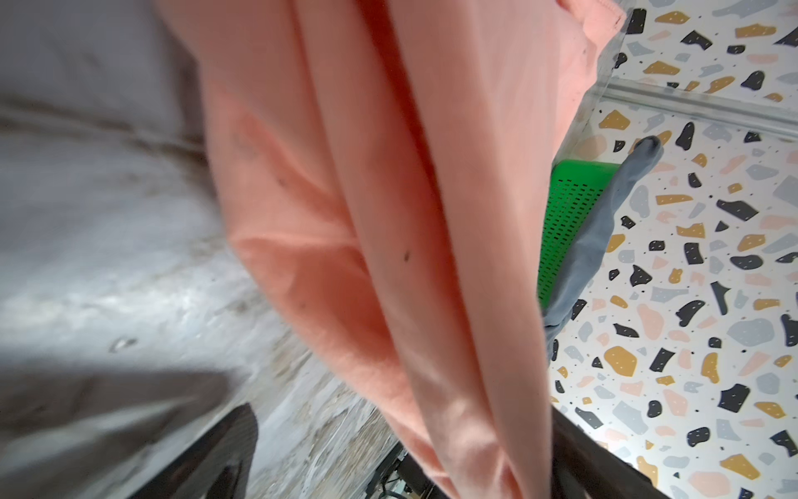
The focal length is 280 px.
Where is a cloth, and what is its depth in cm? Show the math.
Position in the image: (583, 258)
Edges: (577, 232), (606, 248)
Apparent size = sqrt((606 - 577)**2 + (248 - 232)**2) = 33 px
Actual size ~ 4.8 cm
Depth = focal length * actual size / apparent size = 280 * 4.8 / 33 = 40.7 cm
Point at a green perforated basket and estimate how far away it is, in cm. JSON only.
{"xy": [580, 179], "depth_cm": 44.7}
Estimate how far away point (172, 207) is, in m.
0.058
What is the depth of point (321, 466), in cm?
21.2
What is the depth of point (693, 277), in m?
0.572
